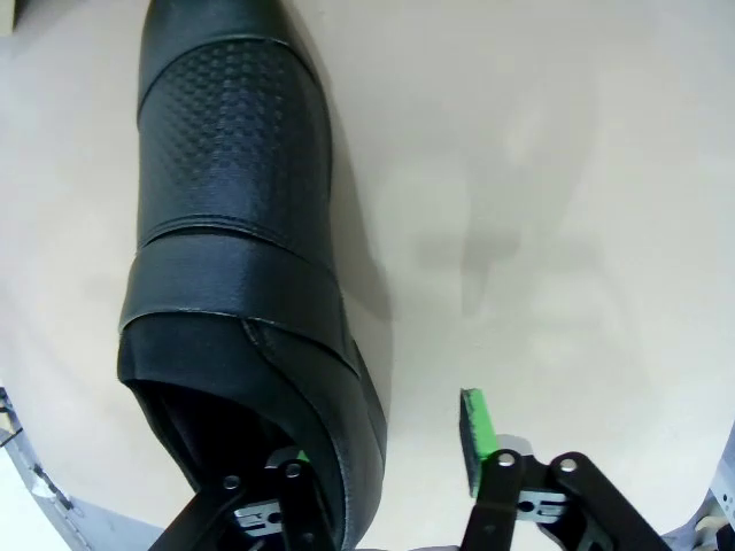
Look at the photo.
Which is nearest the camera out of the surface at x=644, y=442 and the shoe seen at x=231, y=219?
(1) the shoe seen at x=231, y=219
(2) the surface at x=644, y=442
(1) the shoe seen at x=231, y=219
Length of the straight line joining the surface at x=644, y=442 and the shoe seen at x=231, y=219?
(1) 0.15 m
(2) 0.24 m
(3) 0.09 m
(4) 0.38 m
(2) 0.24 m
Length of the straight line joining the table seen at x=551, y=172 and the surface at x=388, y=227?
(1) 0.05 m
(2) 0.17 m
(3) 0.11 m
(4) 0.07 m
(4) 0.07 m
nearer the camera? the surface at x=49, y=195 or the table seen at x=551, y=172
(1) the surface at x=49, y=195
(2) the table seen at x=551, y=172
(2) the table seen at x=551, y=172
Estimate, in the real 3D scene, the distance from the surface at x=49, y=195 to the surface at x=125, y=307.
(1) 0.33 m
(2) 0.18 m
(2) 0.18 m
How far does the camera sit from the surface at x=388, y=227?
(1) 0.05 m
(2) 0.09 m
(3) 0.18 m
(3) 0.18 m
For the surface at x=246, y=356 and the surface at x=590, y=440, which is farther from the camera?
(1) the surface at x=590, y=440
(2) the surface at x=246, y=356
(1) the surface at x=590, y=440
What is the distance between the camera and the surface at x=193, y=279?
(1) 0.61 m
(2) 0.18 m
(3) 0.33 m
(4) 0.10 m
(4) 0.10 m
